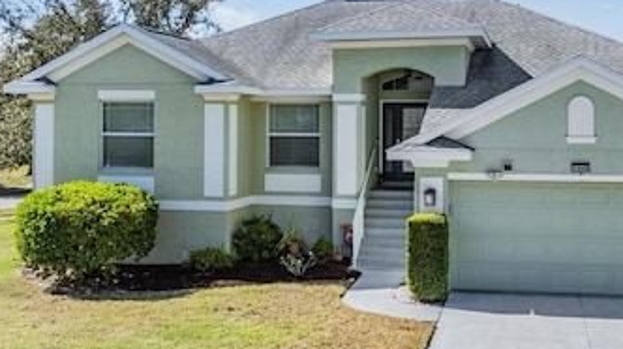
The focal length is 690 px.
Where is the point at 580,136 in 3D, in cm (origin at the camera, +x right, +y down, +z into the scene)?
(479, -67, 1187)

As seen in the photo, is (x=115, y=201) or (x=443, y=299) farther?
(x=115, y=201)

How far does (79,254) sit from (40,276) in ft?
5.48

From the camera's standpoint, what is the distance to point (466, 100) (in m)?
14.5

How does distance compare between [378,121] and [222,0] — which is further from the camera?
[222,0]

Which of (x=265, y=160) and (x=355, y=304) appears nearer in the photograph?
(x=355, y=304)

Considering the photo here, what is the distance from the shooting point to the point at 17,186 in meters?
36.9

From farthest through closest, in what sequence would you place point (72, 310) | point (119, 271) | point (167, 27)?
1. point (167, 27)
2. point (119, 271)
3. point (72, 310)

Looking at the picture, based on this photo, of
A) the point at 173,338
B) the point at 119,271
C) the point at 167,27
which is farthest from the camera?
the point at 167,27

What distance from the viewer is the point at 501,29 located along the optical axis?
1719 cm

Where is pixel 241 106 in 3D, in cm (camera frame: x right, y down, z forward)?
(-156, -157, 1600)

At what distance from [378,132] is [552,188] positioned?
5638 mm

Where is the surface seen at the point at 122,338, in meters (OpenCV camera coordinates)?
(-2.64, 2.31, 10.61)

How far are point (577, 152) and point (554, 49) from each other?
196 inches

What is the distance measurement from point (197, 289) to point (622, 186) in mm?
8085

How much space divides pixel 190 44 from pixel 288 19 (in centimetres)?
353

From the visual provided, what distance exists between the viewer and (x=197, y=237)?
621 inches

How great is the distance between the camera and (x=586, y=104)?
11840mm

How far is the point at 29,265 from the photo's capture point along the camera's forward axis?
14.5m

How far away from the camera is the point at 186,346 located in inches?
398

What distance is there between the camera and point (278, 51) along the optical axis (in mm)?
18135

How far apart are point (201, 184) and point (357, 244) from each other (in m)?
3.63

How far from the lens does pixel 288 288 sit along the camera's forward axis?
13.5 meters
